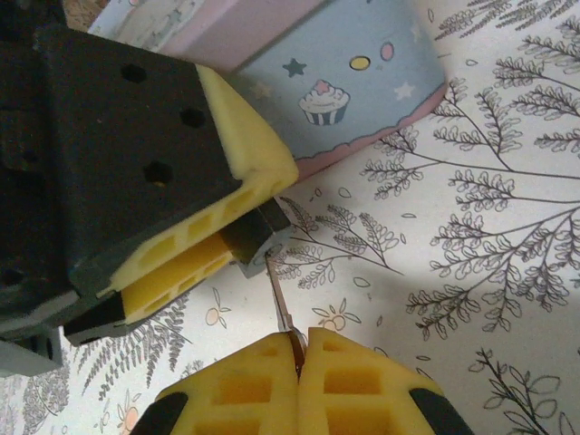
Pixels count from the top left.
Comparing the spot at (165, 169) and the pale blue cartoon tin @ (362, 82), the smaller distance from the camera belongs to the spot at (165, 169).
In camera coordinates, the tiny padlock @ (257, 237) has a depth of 105 mm.
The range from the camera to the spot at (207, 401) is 61 mm.
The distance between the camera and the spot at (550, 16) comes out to 113 mm.
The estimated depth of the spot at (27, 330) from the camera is 66 mm.
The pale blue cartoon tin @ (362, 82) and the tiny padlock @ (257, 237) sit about 61 mm from each other.
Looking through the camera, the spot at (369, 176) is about 135 mm away.
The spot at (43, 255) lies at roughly 63 mm from the camera.
